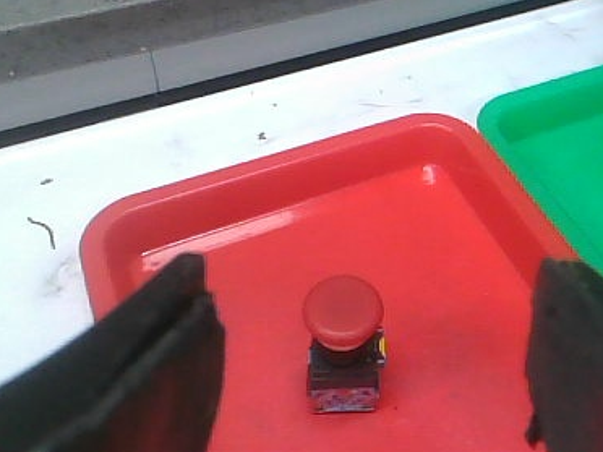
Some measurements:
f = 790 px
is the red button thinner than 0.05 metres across yep
